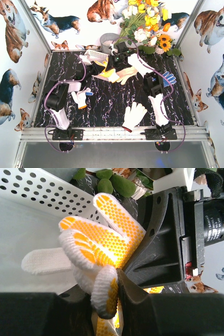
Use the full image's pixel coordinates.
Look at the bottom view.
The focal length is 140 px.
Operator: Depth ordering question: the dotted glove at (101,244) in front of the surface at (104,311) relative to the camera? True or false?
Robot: false
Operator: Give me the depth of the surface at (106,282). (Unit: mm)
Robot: It's roughly 89 millimeters from the lens.
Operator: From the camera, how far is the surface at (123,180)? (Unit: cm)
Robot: I'd estimate 52.2 centimeters.
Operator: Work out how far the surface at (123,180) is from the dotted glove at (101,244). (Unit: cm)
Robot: roughly 46.4 centimeters
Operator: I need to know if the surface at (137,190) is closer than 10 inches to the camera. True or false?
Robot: false
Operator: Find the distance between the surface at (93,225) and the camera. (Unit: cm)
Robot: The depth is 14.0 centimeters.
